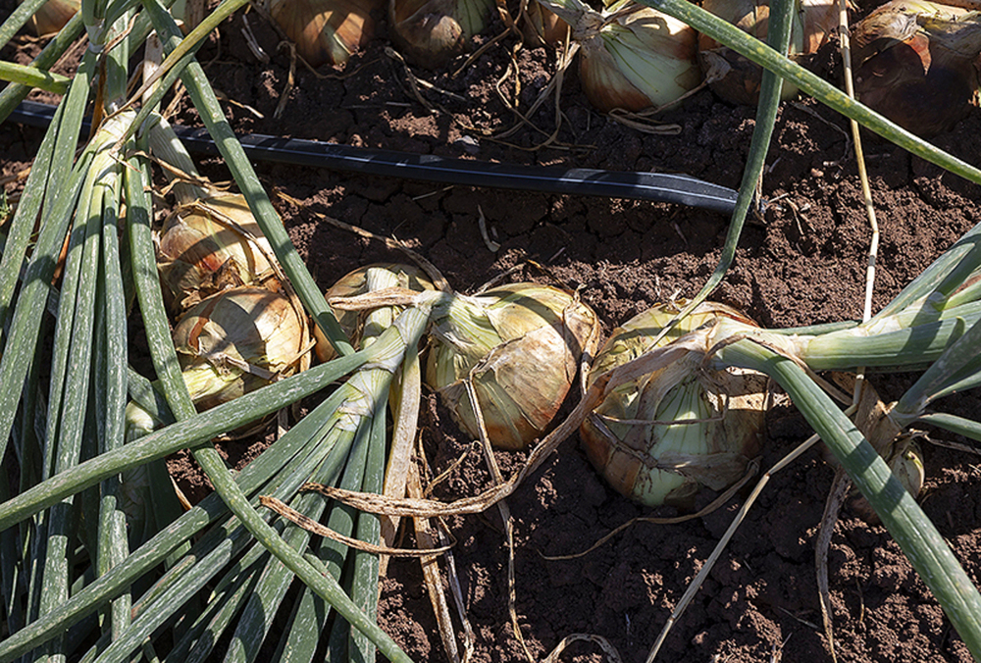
> In this image, is the yellow onion at 674,414 narrower than 20 centimetres? (Y/N)
Y.
> Please compare the black irrigation hose at 446,170 and the yellow onion at 674,414 and say which is nearer to the camera.
The yellow onion.
